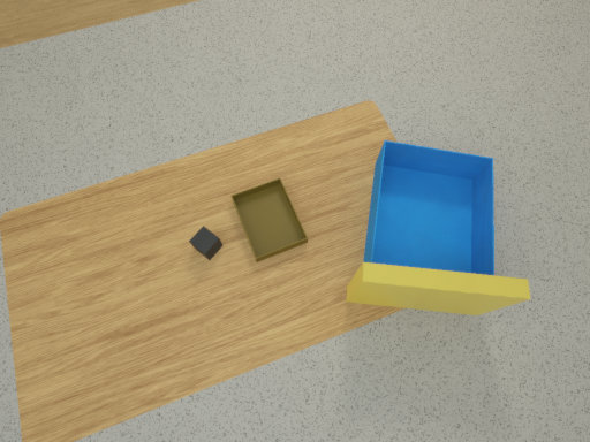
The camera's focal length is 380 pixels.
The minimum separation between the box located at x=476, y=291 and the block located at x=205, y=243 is 21.2 cm.
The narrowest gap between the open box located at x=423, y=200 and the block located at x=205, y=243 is 23.1 cm.
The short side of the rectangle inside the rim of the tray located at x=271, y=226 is 8.6 cm.
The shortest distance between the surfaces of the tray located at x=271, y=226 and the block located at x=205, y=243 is 4.1 cm.
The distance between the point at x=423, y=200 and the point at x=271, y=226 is 26.7 cm.
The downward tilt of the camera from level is 68°.
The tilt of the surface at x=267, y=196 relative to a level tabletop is 1°.
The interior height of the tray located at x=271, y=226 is 1.9 cm.
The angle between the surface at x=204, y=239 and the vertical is 90°.
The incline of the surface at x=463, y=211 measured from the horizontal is 0°.
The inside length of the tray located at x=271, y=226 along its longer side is 11.6 cm.
